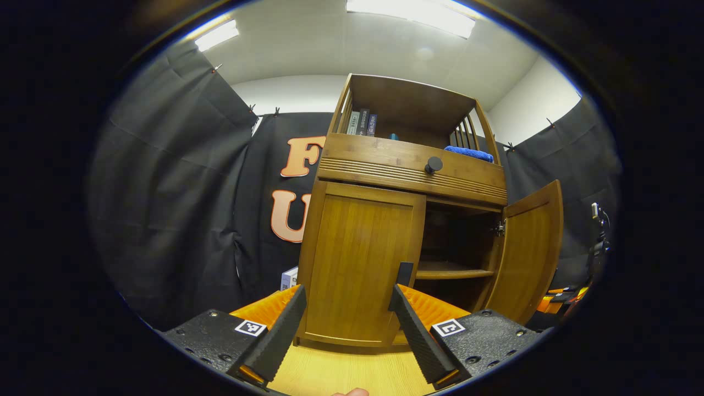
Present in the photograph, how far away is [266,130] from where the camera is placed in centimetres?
99.8

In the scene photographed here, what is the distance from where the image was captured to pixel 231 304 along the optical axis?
64.6 centimetres

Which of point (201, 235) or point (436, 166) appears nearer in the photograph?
point (436, 166)

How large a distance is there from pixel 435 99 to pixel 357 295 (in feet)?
2.770

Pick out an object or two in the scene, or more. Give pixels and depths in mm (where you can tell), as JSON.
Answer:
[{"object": "shelf", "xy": [452, 273], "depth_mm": 378}, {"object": "shoe cabinet", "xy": [410, 165], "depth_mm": 383}, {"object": "desk", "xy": [341, 374]}]

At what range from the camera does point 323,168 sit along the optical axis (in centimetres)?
38.7

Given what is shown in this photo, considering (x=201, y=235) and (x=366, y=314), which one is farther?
(x=201, y=235)

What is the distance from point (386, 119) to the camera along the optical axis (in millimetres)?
763

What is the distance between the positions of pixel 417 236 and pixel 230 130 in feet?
3.541

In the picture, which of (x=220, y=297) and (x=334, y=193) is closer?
(x=334, y=193)

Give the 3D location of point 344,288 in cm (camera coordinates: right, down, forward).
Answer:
(-1.2, 22.4, 35.0)

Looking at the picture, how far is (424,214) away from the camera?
1.207ft

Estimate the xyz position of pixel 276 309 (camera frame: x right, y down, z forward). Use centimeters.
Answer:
(-5.3, 8.9, 9.6)

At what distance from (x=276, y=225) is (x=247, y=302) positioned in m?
0.607

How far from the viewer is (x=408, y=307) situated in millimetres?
103

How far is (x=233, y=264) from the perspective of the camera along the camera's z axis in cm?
74.8

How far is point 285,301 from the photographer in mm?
111

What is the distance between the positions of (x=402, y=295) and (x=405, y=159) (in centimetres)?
34.1
